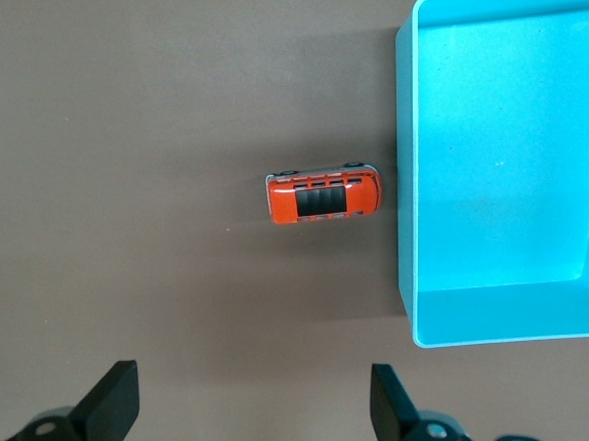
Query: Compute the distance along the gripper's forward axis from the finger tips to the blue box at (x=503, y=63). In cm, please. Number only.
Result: 26.3
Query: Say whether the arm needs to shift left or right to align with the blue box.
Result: right
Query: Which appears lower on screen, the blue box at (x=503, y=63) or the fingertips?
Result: the fingertips
